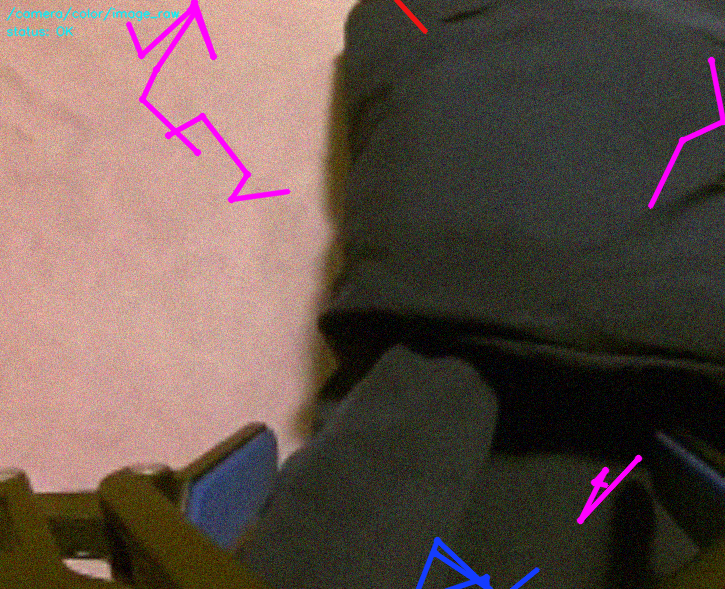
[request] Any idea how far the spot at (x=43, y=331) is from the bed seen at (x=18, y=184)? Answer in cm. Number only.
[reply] 7.6
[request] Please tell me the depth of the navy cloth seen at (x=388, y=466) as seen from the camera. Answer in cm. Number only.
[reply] 13.1
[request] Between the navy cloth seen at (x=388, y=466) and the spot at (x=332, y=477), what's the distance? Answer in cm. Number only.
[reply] 1.2
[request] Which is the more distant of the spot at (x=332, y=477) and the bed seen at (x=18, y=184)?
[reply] bed seen at (x=18, y=184)
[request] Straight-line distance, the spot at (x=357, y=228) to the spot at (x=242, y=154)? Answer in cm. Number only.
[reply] 10.1
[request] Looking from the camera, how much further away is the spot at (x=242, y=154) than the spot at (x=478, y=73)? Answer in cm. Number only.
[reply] 5.8
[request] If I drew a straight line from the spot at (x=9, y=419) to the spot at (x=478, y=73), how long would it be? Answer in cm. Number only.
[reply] 17.5
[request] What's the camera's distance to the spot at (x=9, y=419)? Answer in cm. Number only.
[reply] 16.8
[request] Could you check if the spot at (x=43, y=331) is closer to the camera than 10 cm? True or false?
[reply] False.
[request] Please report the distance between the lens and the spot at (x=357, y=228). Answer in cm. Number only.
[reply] 17.5
